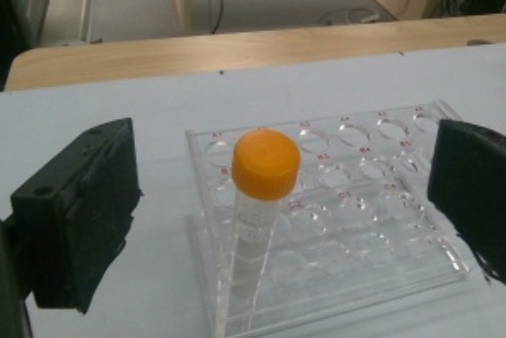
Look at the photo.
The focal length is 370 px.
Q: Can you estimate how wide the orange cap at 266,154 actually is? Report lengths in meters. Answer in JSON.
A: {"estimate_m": 0.020}
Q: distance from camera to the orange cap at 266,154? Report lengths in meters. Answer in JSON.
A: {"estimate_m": 0.112}
